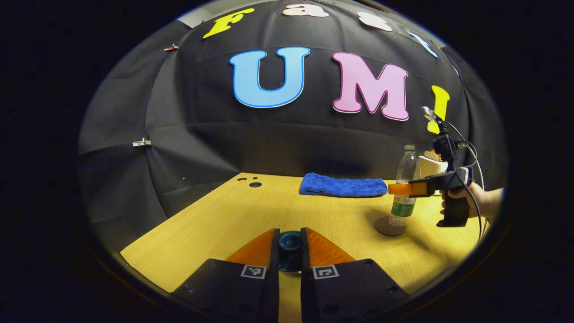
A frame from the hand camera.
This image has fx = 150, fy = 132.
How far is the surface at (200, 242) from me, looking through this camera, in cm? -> Approximately 24.7 cm.
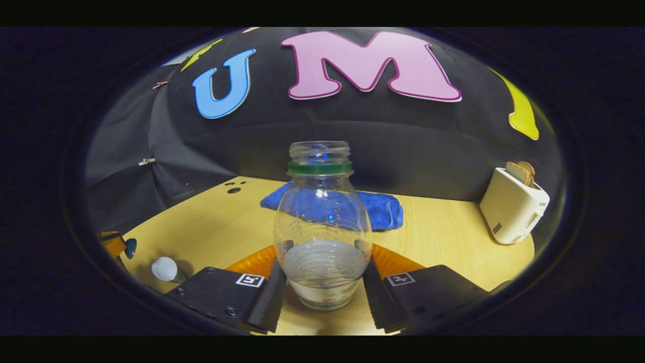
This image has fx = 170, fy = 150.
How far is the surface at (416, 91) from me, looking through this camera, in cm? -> Approximately 21.9 cm.
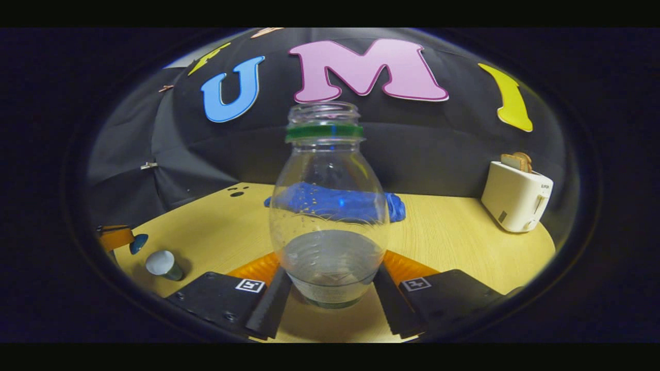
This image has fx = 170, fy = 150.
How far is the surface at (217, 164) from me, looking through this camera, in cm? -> Approximately 62.4 cm.
